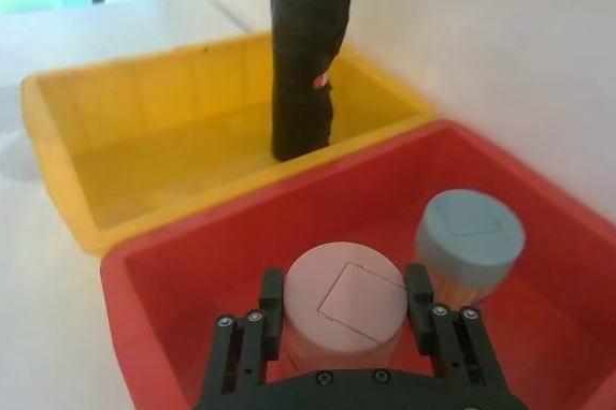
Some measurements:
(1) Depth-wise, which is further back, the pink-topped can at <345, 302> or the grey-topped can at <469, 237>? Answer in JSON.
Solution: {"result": "grey-topped can"}
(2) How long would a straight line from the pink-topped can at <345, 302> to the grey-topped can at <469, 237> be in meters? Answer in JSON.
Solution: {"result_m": 0.072}
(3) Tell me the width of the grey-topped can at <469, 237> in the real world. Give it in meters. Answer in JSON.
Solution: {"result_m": 0.046}
